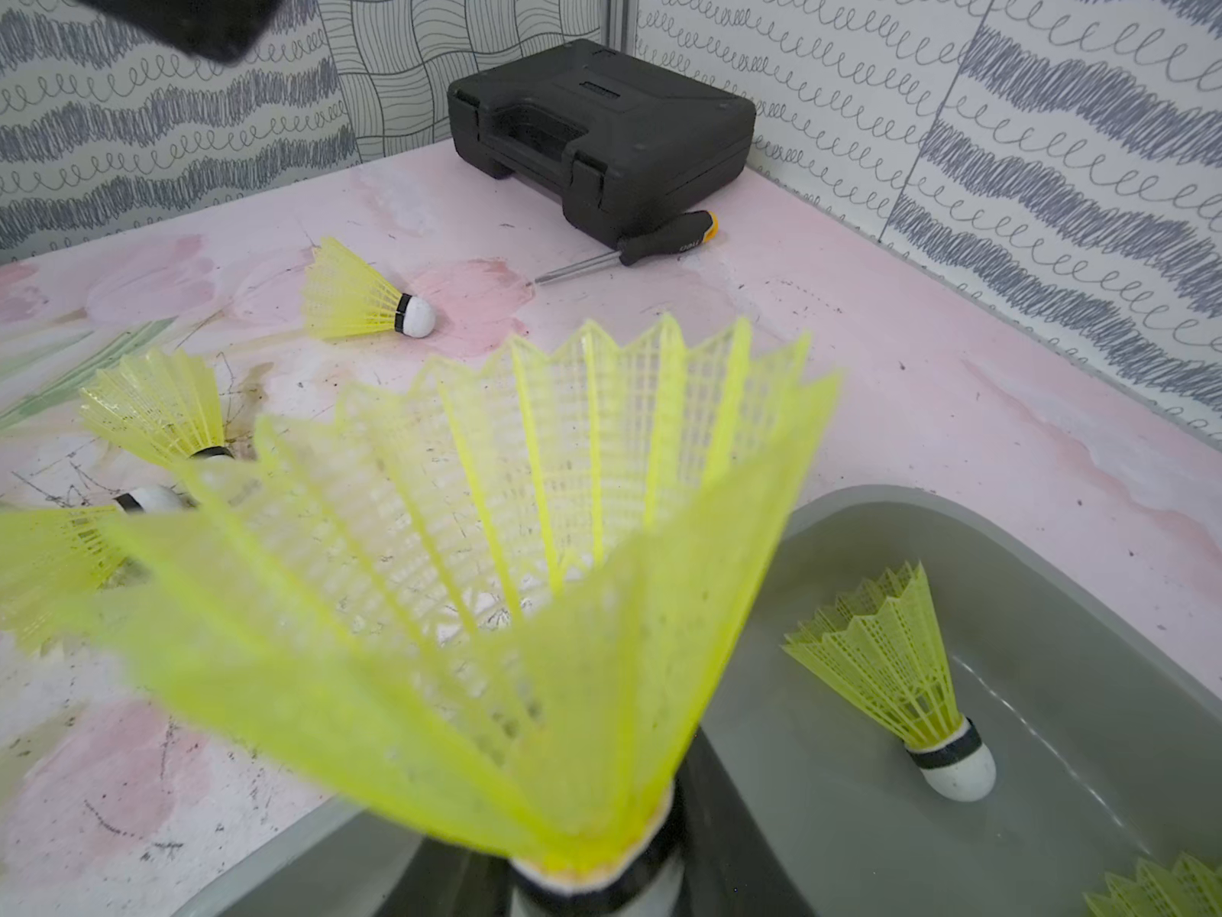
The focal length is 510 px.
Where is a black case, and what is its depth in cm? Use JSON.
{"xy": [603, 134], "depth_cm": 41.5}
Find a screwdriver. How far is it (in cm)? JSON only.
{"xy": [643, 247], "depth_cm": 41.3}
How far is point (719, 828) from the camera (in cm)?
6.6
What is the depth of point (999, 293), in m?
0.413
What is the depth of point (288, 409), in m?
0.327
